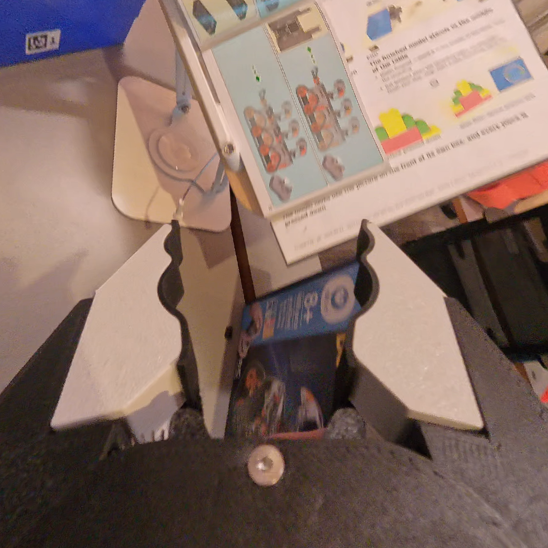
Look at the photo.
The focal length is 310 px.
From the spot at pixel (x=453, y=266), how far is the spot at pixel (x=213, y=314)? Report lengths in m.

Best guess: 1.132 m.

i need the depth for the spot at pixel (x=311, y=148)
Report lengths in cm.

28.2 cm, roughly.

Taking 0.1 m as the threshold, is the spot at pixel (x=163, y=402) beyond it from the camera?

no

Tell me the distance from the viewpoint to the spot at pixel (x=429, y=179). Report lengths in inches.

It's roughly 11.0 in from the lens.

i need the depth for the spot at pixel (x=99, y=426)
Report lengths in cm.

6.0 cm or so.

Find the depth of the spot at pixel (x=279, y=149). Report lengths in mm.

About 283 mm from the camera.

